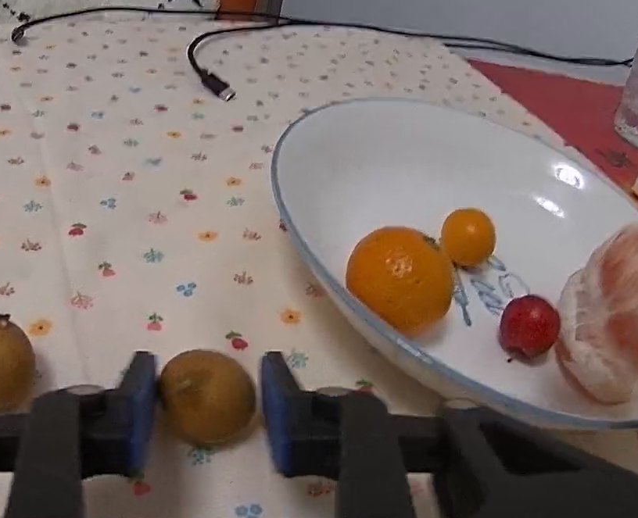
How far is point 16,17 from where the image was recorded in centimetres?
58.4

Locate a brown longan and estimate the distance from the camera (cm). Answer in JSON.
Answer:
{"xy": [206, 397], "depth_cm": 15.0}

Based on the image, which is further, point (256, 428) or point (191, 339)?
point (191, 339)

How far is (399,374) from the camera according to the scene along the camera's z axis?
0.201 meters

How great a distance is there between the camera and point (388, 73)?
1.444ft

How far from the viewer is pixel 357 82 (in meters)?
0.401

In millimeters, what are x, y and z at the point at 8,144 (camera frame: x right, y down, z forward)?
(-146, -54, 244)

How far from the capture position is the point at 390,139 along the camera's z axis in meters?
0.284

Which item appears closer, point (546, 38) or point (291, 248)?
point (291, 248)

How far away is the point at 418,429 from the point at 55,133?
0.235 meters

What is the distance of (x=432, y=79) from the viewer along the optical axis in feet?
1.534

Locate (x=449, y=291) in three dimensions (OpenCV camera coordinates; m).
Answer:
(0.044, 0.011, 0.194)

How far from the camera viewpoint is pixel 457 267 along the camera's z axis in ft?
0.822

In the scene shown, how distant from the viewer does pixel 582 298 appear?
0.735 feet

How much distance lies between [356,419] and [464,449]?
21mm

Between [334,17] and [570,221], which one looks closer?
[570,221]

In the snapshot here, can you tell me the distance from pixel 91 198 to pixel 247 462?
133mm

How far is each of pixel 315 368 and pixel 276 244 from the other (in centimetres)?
6.5
